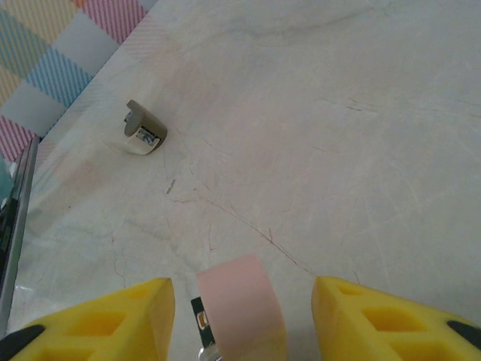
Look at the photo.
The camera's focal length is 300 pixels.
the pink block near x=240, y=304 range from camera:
8 cm
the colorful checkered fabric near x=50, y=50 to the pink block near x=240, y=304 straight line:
66 cm
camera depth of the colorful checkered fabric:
56 cm
